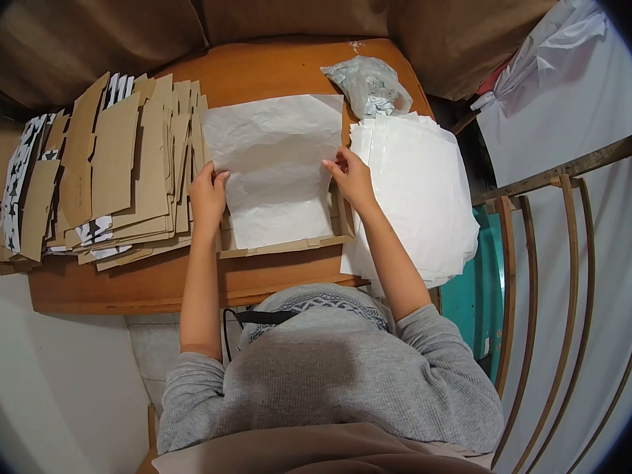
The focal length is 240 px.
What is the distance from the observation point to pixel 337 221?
544 millimetres

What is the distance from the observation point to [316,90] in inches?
22.03

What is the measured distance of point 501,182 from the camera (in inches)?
26.97

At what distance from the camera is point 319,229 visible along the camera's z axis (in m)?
0.53

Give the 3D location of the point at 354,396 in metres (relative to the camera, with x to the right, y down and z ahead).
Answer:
(0.038, 0.150, 0.192)

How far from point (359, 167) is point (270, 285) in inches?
12.47

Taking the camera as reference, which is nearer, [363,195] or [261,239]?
[363,195]

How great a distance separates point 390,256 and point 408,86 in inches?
21.37

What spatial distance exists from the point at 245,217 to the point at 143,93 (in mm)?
420

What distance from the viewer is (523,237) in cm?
60.6

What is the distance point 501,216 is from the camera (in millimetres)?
539

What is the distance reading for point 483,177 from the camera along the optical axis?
4.567 ft

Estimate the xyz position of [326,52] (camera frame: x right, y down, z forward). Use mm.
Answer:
(41, -558, 583)

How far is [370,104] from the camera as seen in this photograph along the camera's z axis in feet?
1.81

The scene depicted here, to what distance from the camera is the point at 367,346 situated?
242 millimetres

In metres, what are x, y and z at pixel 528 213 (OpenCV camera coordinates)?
(0.709, -0.076, 0.573)

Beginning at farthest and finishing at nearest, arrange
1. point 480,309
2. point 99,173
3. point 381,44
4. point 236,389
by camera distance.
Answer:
point 480,309, point 381,44, point 99,173, point 236,389

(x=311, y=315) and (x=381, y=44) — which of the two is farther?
(x=381, y=44)

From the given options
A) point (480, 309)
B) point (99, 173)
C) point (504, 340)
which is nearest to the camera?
point (99, 173)

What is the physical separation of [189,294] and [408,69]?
2.805ft

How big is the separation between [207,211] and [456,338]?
39.9 centimetres

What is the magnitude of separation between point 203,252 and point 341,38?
762 mm

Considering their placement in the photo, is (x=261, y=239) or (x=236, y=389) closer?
(x=236, y=389)
